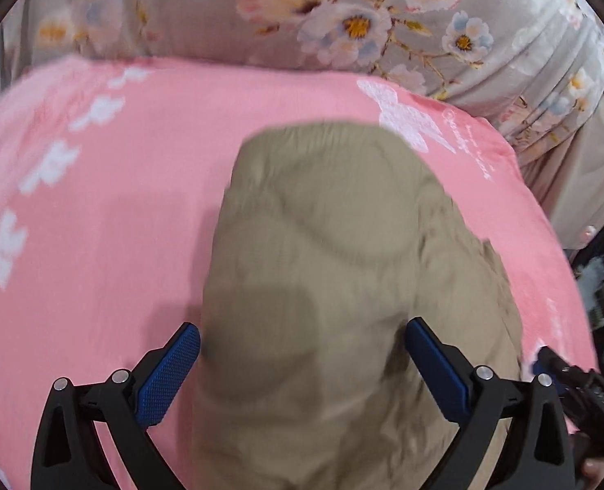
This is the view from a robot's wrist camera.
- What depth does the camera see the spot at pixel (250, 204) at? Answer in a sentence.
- The distance from the camera to the spot at pixel (250, 204) comes out to 12.4 cm.
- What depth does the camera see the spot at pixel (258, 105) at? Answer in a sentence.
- The distance from the camera to the spot at pixel (258, 105) comes out to 34.8 cm.
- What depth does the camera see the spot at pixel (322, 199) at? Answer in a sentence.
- The distance from the camera to the spot at pixel (322, 199) comes out to 11.1 cm.
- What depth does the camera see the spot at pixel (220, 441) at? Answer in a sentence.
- The distance from the camera to the spot at pixel (220, 441) comes out to 7.8 cm.
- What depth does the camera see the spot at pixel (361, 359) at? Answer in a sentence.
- The distance from the camera to the spot at pixel (361, 359) comes out to 8.9 cm.
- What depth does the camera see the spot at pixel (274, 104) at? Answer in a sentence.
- The distance from the camera to the spot at pixel (274, 104) comes out to 35.8 cm.
